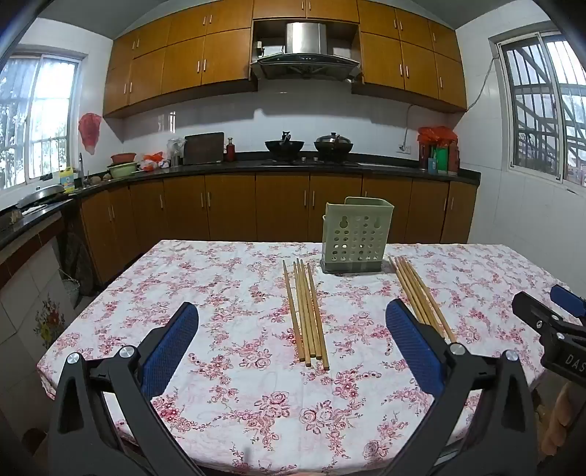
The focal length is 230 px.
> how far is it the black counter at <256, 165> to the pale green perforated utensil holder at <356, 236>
Roughly 1.31 metres.
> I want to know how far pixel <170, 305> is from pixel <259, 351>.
Roughly 0.18 metres.
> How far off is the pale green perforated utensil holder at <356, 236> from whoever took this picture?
Roughly 0.42 metres.
